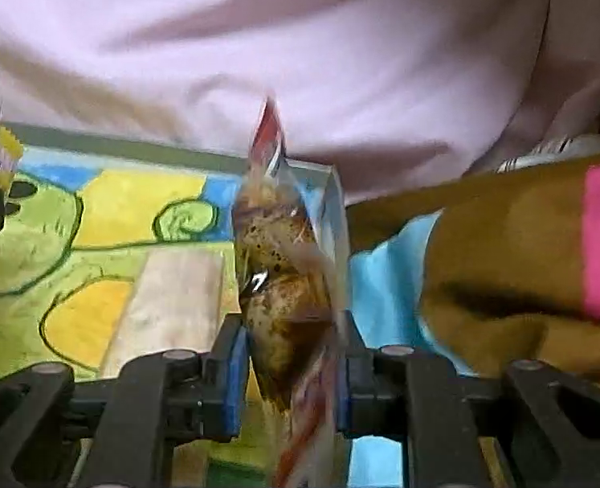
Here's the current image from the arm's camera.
From where this photo was taken, how far away is the surface at (185, 328) in m? Leave out the unit.
0.188
What's the camera's distance to the surface at (283, 5) in m? Leave out the unit.
0.346
Need depth of the surface at (145, 408) from the camera. (in m) Leave out the unit.
0.080
What's the range from the camera to the surface at (343, 71) in m? Leave out the unit.
0.353
depth of the surface at (577, 144)
(in m) Leave out the unit.
0.324
What's the camera's distance to the surface at (295, 345) in m? Leave out the unit.
0.127
